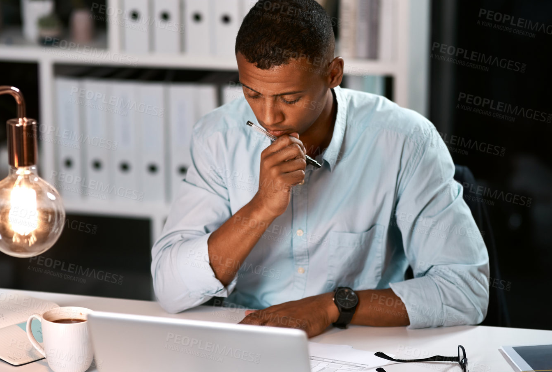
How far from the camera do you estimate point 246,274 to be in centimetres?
158

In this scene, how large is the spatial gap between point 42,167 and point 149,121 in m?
0.46

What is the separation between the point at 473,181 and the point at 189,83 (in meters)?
1.05

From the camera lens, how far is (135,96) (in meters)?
2.26

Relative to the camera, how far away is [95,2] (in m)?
2.54

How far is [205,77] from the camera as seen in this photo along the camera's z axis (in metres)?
2.38

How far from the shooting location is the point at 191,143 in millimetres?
1614

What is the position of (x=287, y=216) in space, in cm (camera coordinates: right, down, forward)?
(2, 6, 153)

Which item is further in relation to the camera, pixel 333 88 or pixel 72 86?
pixel 72 86

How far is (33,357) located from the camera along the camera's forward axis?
47.5 inches

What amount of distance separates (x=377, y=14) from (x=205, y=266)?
1.05m

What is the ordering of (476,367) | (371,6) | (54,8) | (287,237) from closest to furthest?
(476,367) → (287,237) → (371,6) → (54,8)

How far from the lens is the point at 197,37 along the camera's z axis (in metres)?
2.22

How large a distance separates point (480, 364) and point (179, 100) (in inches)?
52.7

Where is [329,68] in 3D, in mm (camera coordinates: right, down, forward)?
(106, -234, 1439)

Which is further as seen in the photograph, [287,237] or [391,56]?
[391,56]

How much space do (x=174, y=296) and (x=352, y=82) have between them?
106cm

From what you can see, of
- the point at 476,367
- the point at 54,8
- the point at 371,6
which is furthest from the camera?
the point at 54,8

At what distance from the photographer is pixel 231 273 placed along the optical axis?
1.44 m

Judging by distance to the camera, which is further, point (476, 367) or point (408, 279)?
point (408, 279)

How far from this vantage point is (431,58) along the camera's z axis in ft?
8.29

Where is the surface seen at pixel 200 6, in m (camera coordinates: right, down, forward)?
(-0.23, -0.54, 2.19)

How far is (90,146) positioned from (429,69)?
1.19m
